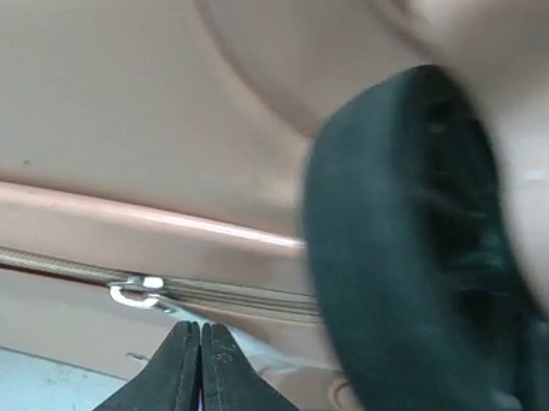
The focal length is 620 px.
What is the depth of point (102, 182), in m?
0.14
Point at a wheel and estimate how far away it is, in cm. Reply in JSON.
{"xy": [457, 359], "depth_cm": 9.1}
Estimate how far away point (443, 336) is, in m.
0.09
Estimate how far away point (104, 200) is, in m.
0.14
